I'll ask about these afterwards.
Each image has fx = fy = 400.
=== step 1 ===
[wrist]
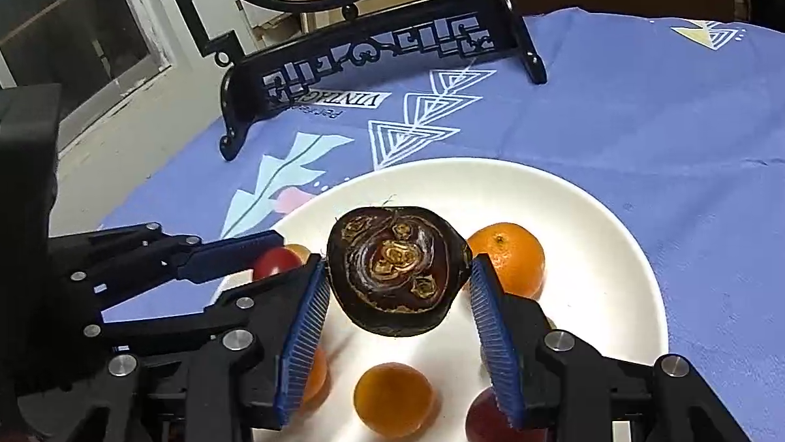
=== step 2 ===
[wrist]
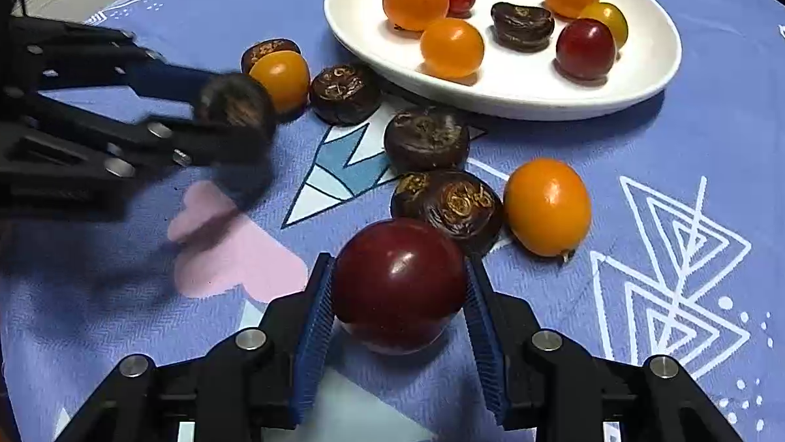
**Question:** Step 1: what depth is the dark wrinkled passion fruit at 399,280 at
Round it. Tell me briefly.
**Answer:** Approximately 0.11 meters.

